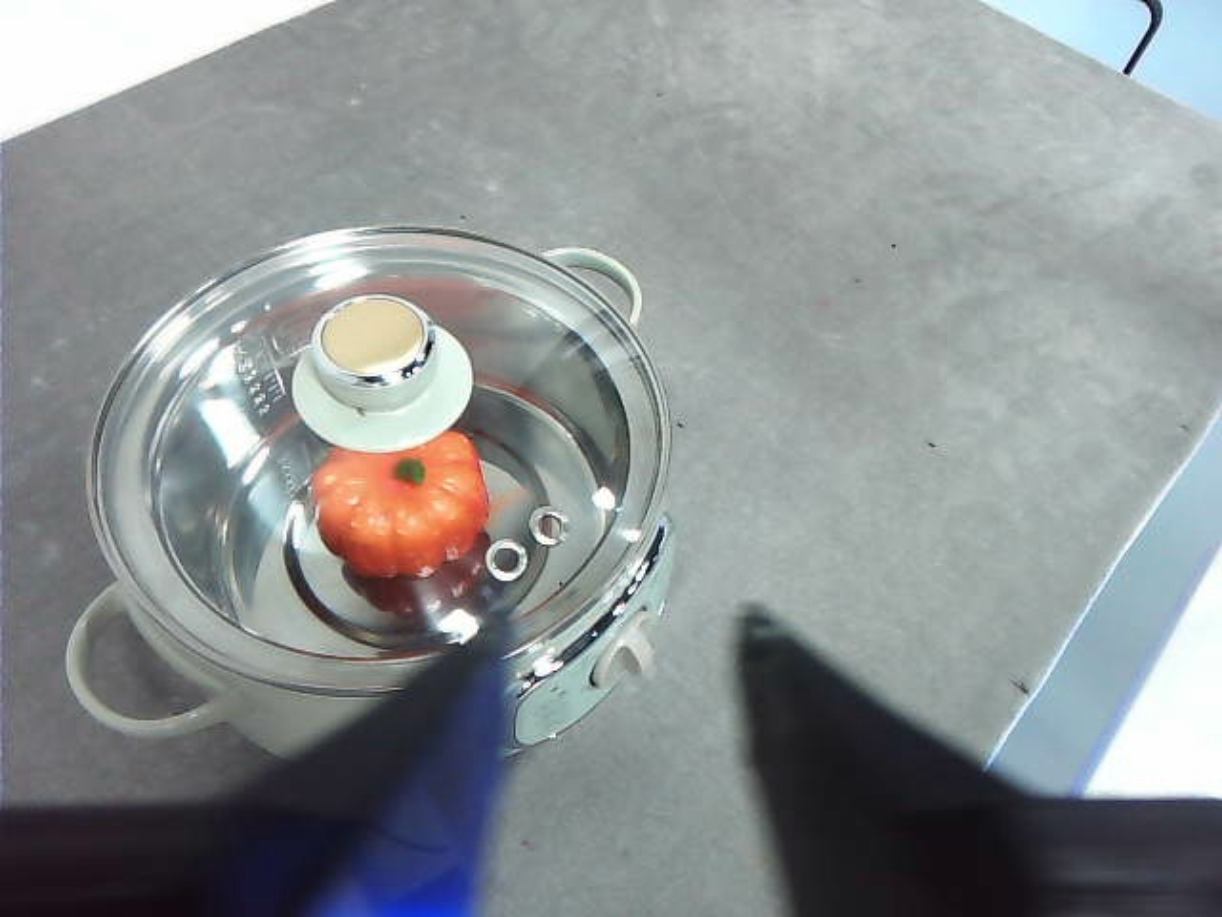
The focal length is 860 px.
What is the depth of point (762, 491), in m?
0.533
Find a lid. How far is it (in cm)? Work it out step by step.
Position in the image: (379, 409)
Edge pixels: (100, 536), (651, 372)
Apparent size = √((651 − 100)² + (536 − 372)²) = 575 px
True size ≈ 24.1 cm
Depth = focal length × true size / apparent size = 860 × 24.1 / 575 = 36.0 cm
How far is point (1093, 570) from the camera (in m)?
0.518
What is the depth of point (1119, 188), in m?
0.716
